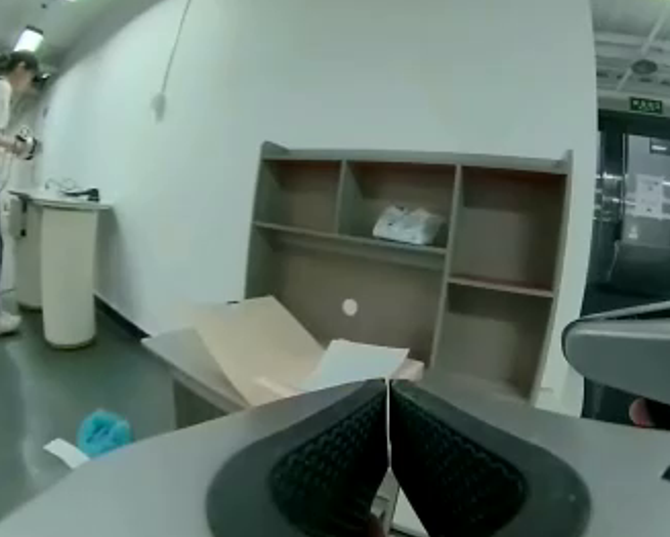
Operator: Checking: how far is the surface at <242, 347> from the surface at <423, 324>, in inches? Just the number.
Robot: 19.3
Operator: Between the surface at <660, 103> and the surface at <459, 210>, how far is it, in inches? Just the number.
Robot: 122.0
Operator: Depth of the surface at <423, 324> from the viewer, in inches? Just the number.
Robot: 34.3
